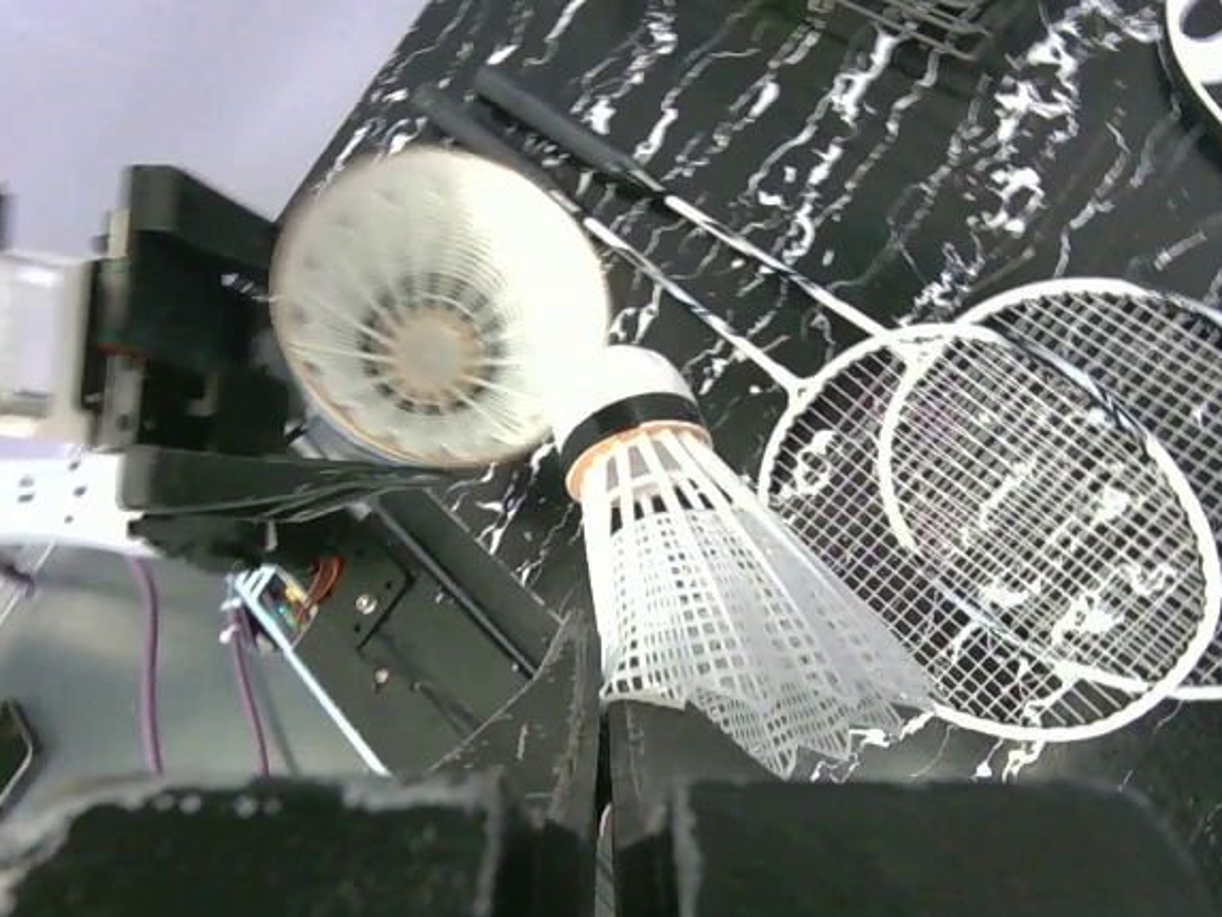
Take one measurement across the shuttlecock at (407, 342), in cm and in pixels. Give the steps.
Actual span ≈ 6.5 cm
Edges: (348, 437), (514, 174)
Span in pixels = √((514 - 348)² + (437 - 174)²) = 311 px
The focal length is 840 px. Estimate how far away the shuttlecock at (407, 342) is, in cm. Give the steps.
Depth = focal length × actual span / span in pixels = 840 × 6.5 / 311 = 17.6 cm
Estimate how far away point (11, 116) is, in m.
0.608
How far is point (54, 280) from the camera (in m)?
0.223
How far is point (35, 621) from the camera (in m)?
0.771
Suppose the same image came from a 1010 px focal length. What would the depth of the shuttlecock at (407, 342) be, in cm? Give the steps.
Depth = focal length × actual span / span in pixels = 1010 × 6.5 / 311 = 21.1 cm
